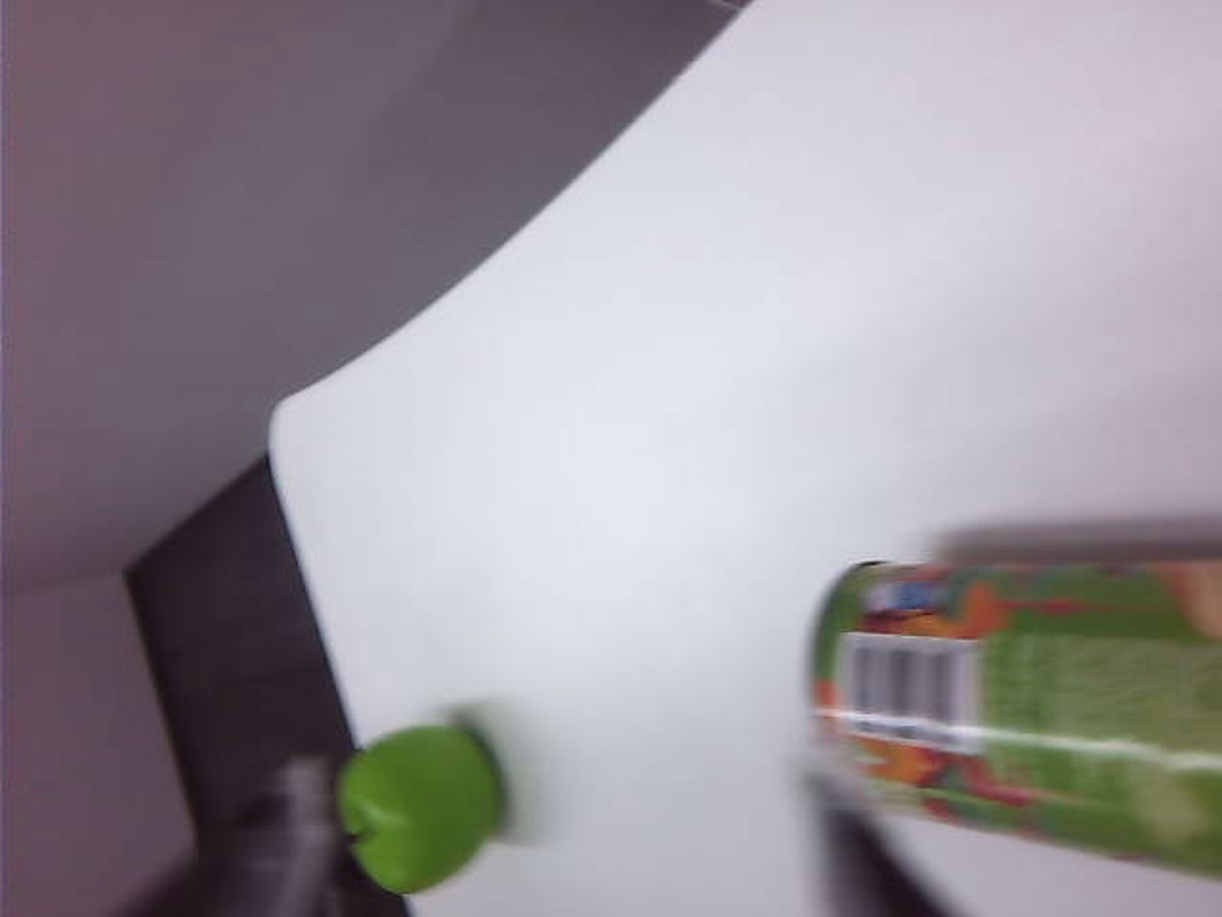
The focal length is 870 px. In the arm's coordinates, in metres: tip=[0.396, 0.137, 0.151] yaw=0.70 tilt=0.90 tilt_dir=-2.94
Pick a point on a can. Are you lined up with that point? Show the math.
Can: at (1032, 719)
Where the gripper would land if lowered vertically: (1099, 555)
Gap right in the picture: about 0.000 m
Gap up in the picture: about -0.029 m
Picture right, in the arm's axes = (cos(yaw), sin(yaw)) = (cos(0.70), sin(0.70)) = (0.765, 0.644)
Picture up, in the arm's axes = (-sin(yaw), cos(yaw)) = (-0.644, 0.765)
Move = gap right * picture right + gap up * picture up = 0.000 * (0.765, 0.644) + (-0.029) * (-0.644, 0.765) = (0.019, -0.022) m
Goal = tip + move = (0.396, 0.137) + (0.019, -0.022) = (0.415, 0.115) m
Distance to move = sqrt(0.019^2 + (-0.022)^2) = 0.029 m
Lined up (within 0.02 m)? 0.029 >= 0.02, so no
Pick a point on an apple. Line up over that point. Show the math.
Apple: at (421, 805)
Where the gripper would land if lowered vertically: (1099, 555)
Gap right in the picture: about -0.285 m
Gap up in the picture: about -0.186 m
Picture right, in the arm's axes = (cos(yaw), sin(yaw)) = (cos(0.70), sin(0.70)) = (0.765, 0.644)
Picture up, in the arm's axes = (-sin(yaw), cos(yaw)) = (-0.644, 0.765)
Move = gap right * picture right + gap up * picture up = -0.285 * (0.765, 0.644) + (-0.186) * (-0.644, 0.765) = (-0.098, -0.326) m
Goal = tip + move = (0.396, 0.137) + (-0.098, -0.326) = (0.298, -0.189) m
Distance to move = sqrt((-0.098)^2 + (-0.326)^2) = 0.340 m
Lined up before moving (within 0.02 m)? 0.340 >= 0.02, so no
